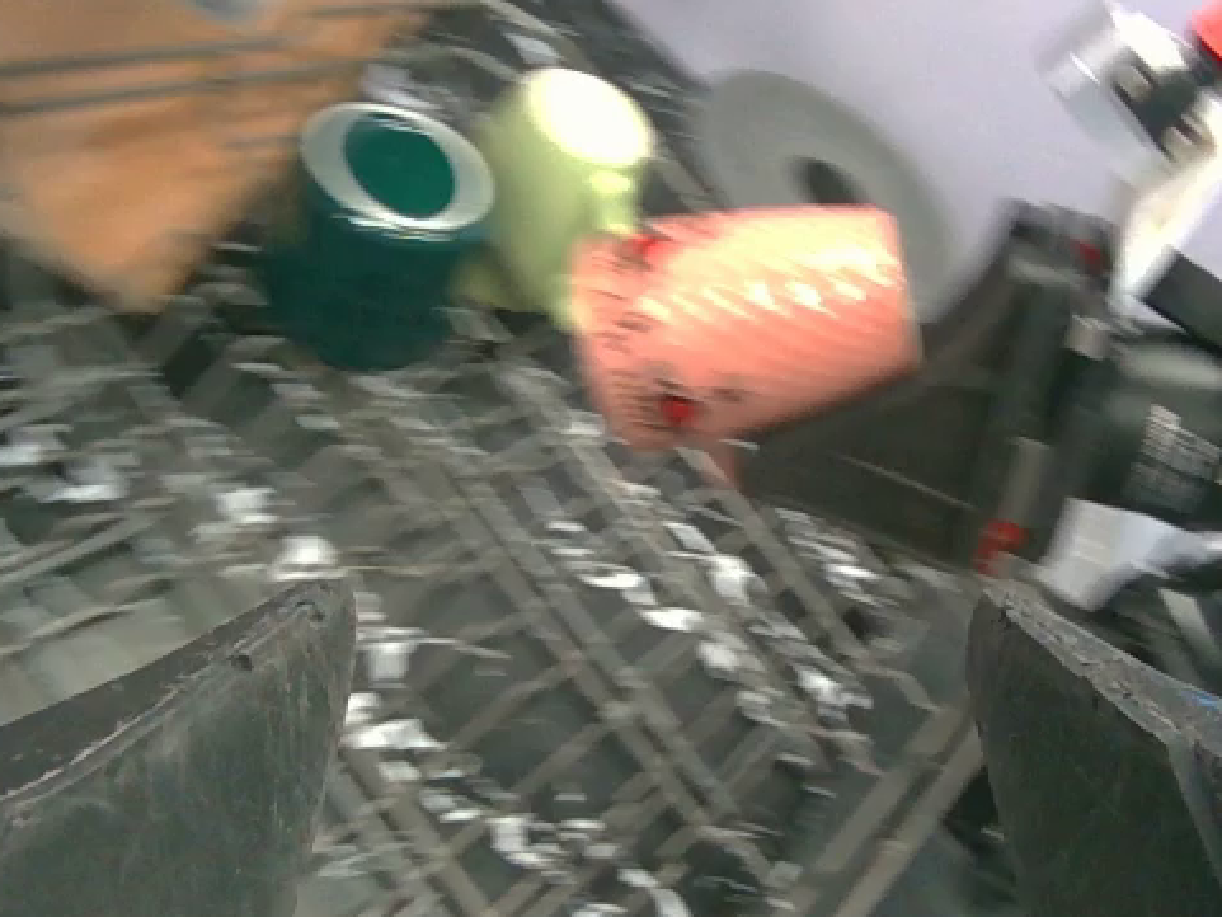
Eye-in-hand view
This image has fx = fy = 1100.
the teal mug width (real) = 7.3 centimeters
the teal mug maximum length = 11.4 centimeters
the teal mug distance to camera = 43.1 centimeters
